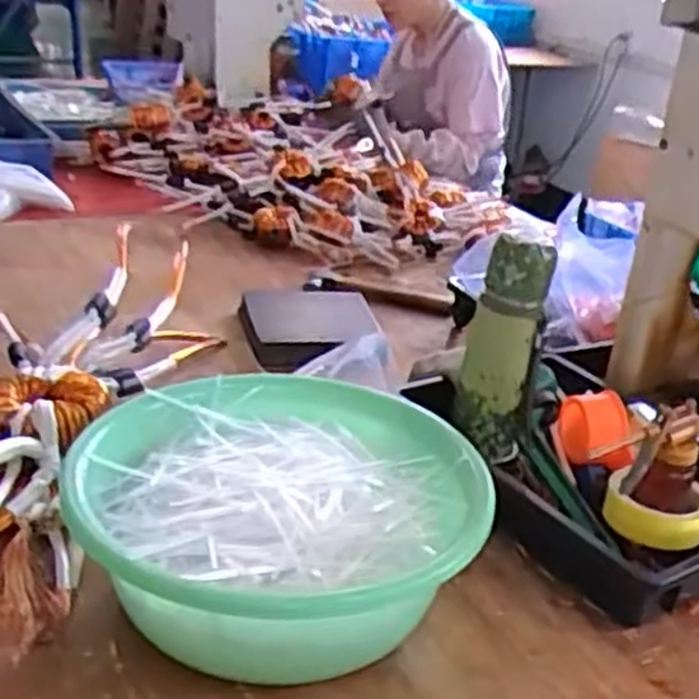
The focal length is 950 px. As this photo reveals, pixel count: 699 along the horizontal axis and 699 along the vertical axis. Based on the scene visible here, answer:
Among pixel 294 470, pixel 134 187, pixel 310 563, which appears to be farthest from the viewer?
pixel 134 187

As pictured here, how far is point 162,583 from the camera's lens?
0.592m

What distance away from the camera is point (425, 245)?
1.461 metres

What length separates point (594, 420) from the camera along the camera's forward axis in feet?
3.180

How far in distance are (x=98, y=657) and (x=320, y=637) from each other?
0.179 metres

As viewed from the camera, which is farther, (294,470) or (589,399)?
(589,399)

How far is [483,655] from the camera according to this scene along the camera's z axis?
0.709 meters

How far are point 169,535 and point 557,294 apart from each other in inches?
27.54

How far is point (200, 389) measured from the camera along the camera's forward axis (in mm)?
827

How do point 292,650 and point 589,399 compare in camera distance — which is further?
point 589,399

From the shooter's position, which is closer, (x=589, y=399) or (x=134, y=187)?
(x=589, y=399)

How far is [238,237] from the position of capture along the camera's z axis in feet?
4.835

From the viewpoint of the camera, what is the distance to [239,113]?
1745mm

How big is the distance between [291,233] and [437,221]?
228 mm

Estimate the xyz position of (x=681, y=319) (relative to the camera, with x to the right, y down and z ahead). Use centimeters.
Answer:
(39.0, -3.6, 109.1)

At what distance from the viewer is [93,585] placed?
73.9cm

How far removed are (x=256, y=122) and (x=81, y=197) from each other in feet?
1.169

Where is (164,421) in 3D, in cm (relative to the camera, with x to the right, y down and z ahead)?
(-15.0, 5.9, 78.6)

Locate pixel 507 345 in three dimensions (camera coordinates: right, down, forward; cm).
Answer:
(14.8, -0.4, 87.8)

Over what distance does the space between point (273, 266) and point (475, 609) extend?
768 millimetres

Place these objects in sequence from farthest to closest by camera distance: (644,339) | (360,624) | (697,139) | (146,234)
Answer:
1. (146,234)
2. (644,339)
3. (697,139)
4. (360,624)

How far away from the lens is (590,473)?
2.964ft

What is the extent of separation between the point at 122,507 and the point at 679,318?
685mm
